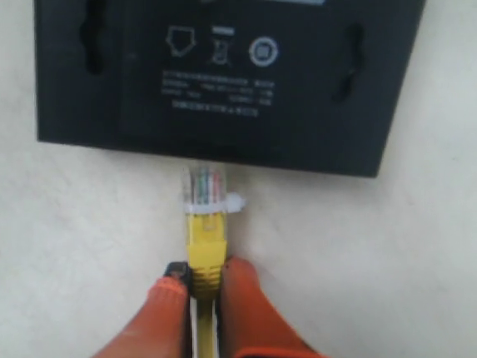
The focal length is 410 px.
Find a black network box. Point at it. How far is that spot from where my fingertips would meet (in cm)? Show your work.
Where the fingertips would meet: at (207, 291), depth ≈ 12.0 cm
Black network box: at (227, 75), depth ≈ 9.2 cm
Forward = object depth - fingertip depth = 9.2 - 12.0 = -2.8 cm
Right of the fingertips ≈ 0.5 cm
Down from the fingertips ≈ -5.6 cm
Distance = √(forward² + right² + down²) = √((-2.8)² + 0.5² + (-5.6)²) = 6.3 cm
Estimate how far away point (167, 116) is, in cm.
9.5
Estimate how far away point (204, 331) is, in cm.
11.7
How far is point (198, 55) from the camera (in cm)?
9.0
